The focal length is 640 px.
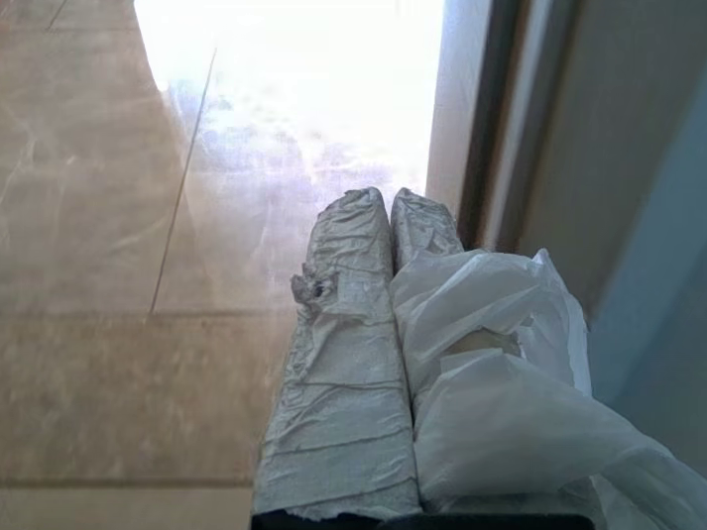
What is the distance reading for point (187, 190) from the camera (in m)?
1.098

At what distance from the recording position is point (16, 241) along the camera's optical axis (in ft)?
3.344

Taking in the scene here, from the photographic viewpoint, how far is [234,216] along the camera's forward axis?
1.057 meters

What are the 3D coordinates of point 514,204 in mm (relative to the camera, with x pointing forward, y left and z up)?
(433, -107, 41)

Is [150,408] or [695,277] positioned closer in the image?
[695,277]

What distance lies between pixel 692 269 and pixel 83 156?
3.394ft

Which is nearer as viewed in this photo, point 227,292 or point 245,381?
point 245,381

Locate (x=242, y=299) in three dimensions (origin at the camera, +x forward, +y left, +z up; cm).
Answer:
(94.3, 16.6, -5.1)

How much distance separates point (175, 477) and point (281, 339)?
0.764ft

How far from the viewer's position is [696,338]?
0.479 metres

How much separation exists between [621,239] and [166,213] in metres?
0.795

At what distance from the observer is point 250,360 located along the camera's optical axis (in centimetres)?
87.3

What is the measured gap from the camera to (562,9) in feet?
1.065

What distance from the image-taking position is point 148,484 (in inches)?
29.89

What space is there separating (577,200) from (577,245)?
0.142ft

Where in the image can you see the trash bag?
(487, 365)

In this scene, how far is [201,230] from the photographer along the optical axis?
103.6 centimetres

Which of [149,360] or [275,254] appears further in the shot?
[275,254]
